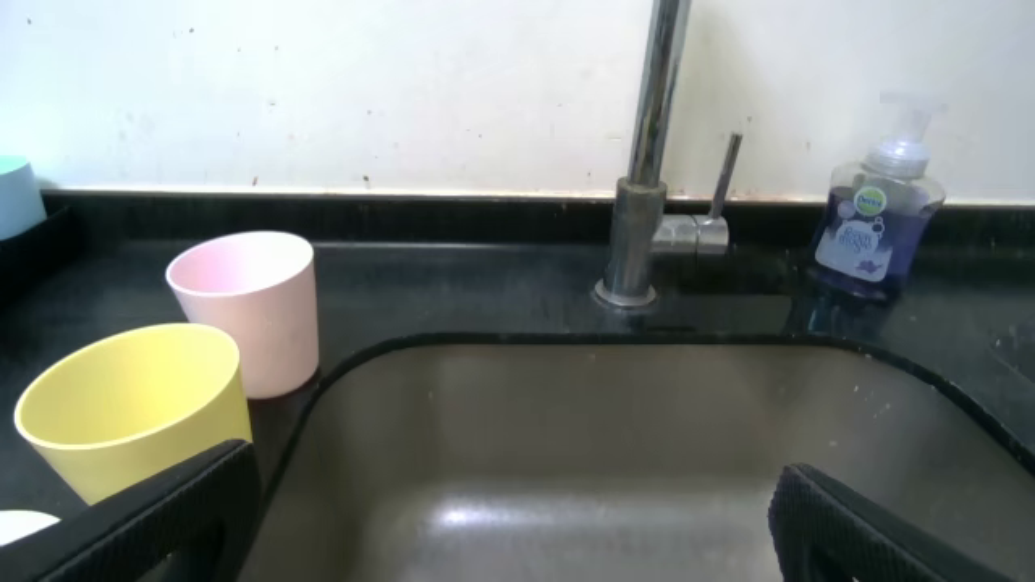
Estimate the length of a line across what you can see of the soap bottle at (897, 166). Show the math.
Real span ≈ 16.2 cm
Edges: (839, 288), (929, 101)
Span in the image = √((929 − 839)² + (288 − 101)²) = 208 px
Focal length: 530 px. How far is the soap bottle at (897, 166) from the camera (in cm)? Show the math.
Distance = focal length × real span / span in the image = 530 × 16.2 / 208 = 41.3 cm
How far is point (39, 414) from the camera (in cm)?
19.9
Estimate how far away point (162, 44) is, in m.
0.427
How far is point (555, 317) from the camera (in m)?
0.415
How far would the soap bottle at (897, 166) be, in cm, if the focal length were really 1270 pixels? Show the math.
Distance = focal length × real span / span in the image = 1270 × 16.2 / 208 = 98.9 cm
